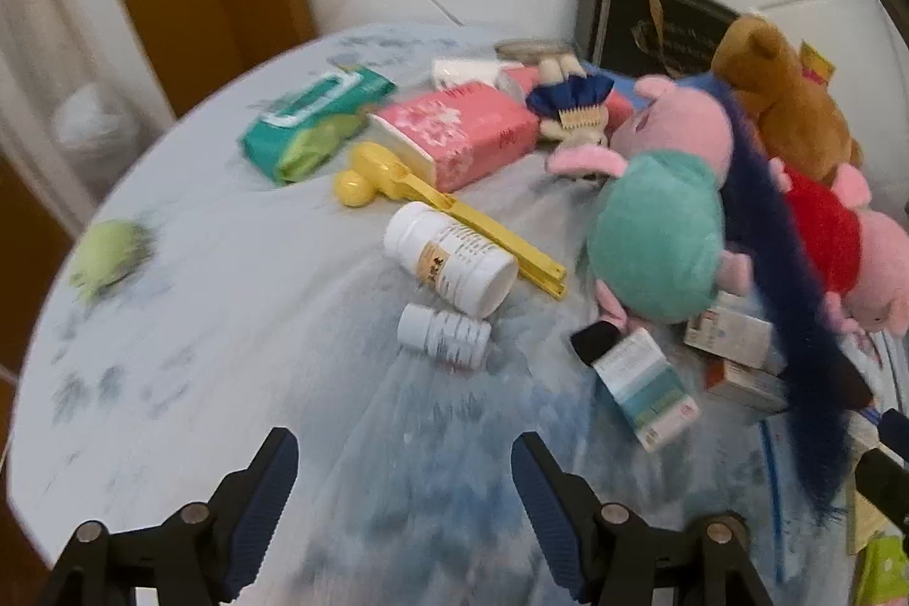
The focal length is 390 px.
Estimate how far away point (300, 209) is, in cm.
29.9
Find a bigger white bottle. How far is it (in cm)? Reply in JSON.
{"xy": [453, 258], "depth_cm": 21.2}
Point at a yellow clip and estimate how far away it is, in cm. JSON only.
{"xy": [453, 211], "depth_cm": 23.1}
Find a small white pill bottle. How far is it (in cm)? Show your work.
Position in the image: (444, 333)
Edges: (398, 324), (487, 350)
Size in pixels = √((487 − 398)² + (350 − 324)²) = 93 px
Real size ≈ 5.2 cm
Depth = focal length × real size / size in pixels = 390 × 5.2 / 93 = 21.8 cm
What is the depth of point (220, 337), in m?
0.251
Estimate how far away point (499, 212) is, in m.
0.274
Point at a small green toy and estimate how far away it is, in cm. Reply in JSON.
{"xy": [108, 252], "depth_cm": 26.9}
